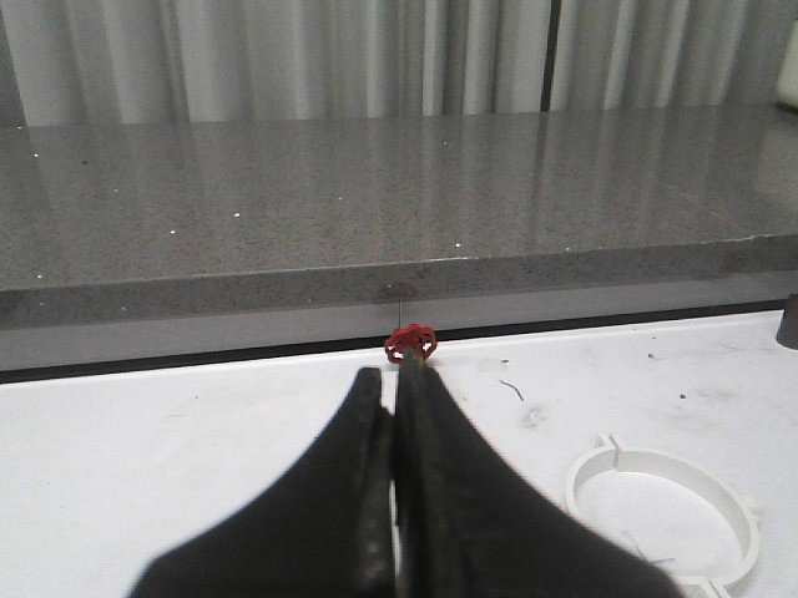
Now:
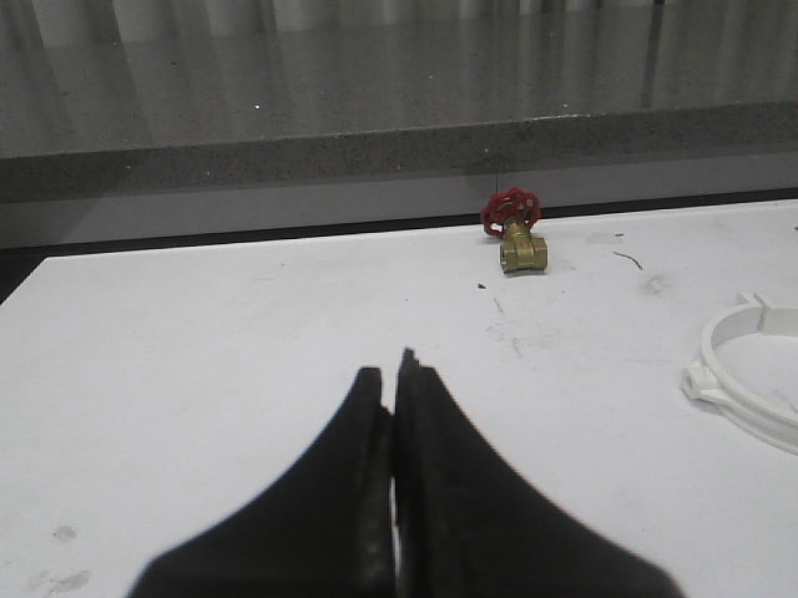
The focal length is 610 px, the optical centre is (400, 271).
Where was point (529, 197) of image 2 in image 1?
[426, 332]
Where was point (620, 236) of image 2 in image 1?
[505, 362]
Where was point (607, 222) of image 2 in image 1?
[496, 347]
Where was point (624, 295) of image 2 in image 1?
[506, 430]
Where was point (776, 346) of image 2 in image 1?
[627, 484]
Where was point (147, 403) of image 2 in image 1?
[63, 567]
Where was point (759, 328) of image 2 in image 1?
[615, 465]
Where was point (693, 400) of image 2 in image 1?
hidden
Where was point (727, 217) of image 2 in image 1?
[595, 343]
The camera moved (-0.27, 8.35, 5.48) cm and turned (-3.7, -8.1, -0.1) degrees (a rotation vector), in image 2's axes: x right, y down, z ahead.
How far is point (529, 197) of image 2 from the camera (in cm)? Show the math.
Match in image 1: (426, 332)
Lens distortion: small
Corrected for the turn = (426, 332) rotated by (3.7, 8.1, 0.1) degrees = (513, 293)
Disparity in y = 293 − 197 = 96 px
Pixels from centre = 293 − 271 = 22 px
Depth = (focal length × move down − pixels from centre × move ahead) ÷ disparity = (610 × 8.35 − 22 × 5.48) ÷ 96 = (5093.5 − 120.56) ÷ 96 = 4972.94 ÷ 96 = 51.8 cm
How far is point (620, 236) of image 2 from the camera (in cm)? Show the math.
Match in image 1: (505, 362)
Lens distortion: small
Corrected for the turn = (505, 362) rotated by (3.7, 8.1, 0.1) degrees = (595, 325)
Disparity in y = 325 − 236 = 89 px
Pixels from centre = 325 − 271 = 54 px
Depth = (focal length × move down − pixels from centre × move ahead) ÷ disparity = (610 × 8.35 − 54 × 5.48) ÷ 89 = (5093.5 − 295.92) ÷ 89 = 4797.58 ÷ 89 = 53.9 cm
